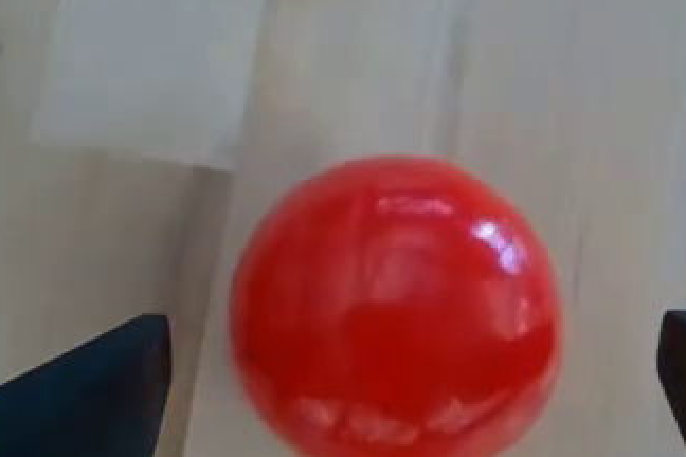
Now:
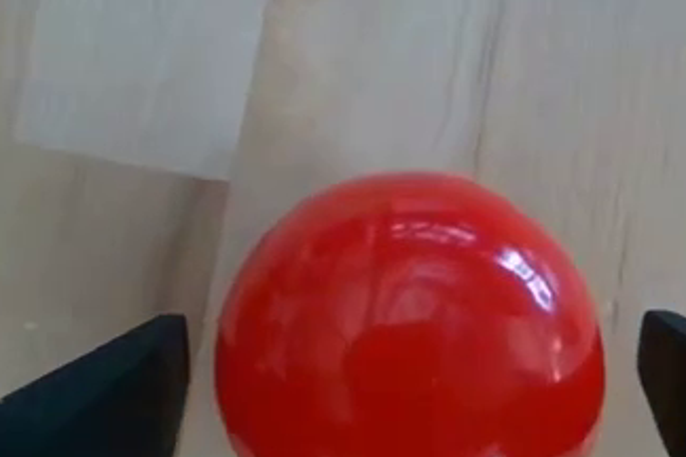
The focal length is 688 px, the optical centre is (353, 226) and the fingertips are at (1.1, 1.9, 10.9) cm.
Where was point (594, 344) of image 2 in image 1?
[554, 302]
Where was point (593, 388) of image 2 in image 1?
[554, 338]
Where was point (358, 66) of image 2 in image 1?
[345, 65]
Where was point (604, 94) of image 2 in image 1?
[559, 91]
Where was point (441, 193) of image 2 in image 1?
[421, 172]
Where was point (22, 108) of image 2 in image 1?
[39, 109]
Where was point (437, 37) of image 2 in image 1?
[413, 39]
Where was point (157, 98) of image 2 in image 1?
[165, 97]
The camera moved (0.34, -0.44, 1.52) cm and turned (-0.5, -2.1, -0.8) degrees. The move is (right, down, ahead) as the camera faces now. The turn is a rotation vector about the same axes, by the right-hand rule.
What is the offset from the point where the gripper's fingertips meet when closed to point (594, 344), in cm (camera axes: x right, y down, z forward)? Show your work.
Same point in image 1: (554, 302)
Lens distortion: small
With the camera's turn undone = (554, 302) rotated by (0.5, 2.1, 0.8) degrees = (580, 300)
Disparity in y = 300 - 344 = -44 px
Pixels from centre = 300 - 226 = 74 px
Depth = (focal length * move down - pixels from centre * move ahead) / disparity = (688 * (-0.44) - 74 * 1.52) / (-44) = (-302.72 - 112.48) / (-44) = -415.2 / (-44) = 9.4 cm
Right of the camera = (x - centre x) * depth / focal length = (594 - 353) * 9.4 / 688 = 3.3 cm
Down from the camera = (y - centre y) * depth / focal length = (344 - 226) * 9.4 / 688 = 1.6 cm
Offset = (right, down, depth) - fingertips = (3.3, 1.6, 9.4) - (1.1, 1.9, 10.9) = (2.2, -0.3, -1.5) cm
Is that point where the fingertips would close? maybe
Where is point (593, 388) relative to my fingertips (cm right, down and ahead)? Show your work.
Same point in image 1: (554, 338)
Lens distortion: small
With the camera's turn undone = (554, 338) rotated by (0.5, 2.1, 0.8) degrees = (580, 336)
Disparity in y = 336 - 388 = -52 px
Pixels from centre = 336 - 226 = 110 px
Depth = (focal length * move down - pixels from centre * move ahead) / disparity = (688 * (-0.44) - 110 * 1.52) / (-52) = (-302.72 - 167.2) / (-52) = -469.92 / (-52) = 9.0 cm
Right of the camera = (x - centre x) * depth / focal length = (593 - 353) * 9.0 / 688 = 3.1 cm
Down from the camera = (y - centre y) * depth / focal length = (388 - 226) * 9.0 / 688 = 2.1 cm
Offset = (right, down, depth) - fingertips = (3.1, 2.1, 9.0) - (1.1, 1.9, 10.9) = (2.0, 0.2, -1.9) cm
Is that point where the fingertips would close? maybe
